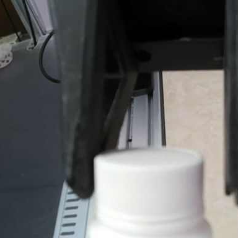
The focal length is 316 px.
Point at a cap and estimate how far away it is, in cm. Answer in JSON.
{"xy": [149, 177], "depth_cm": 6.3}
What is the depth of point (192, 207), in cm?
6.7
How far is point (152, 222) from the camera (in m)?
0.064
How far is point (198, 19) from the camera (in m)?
0.125
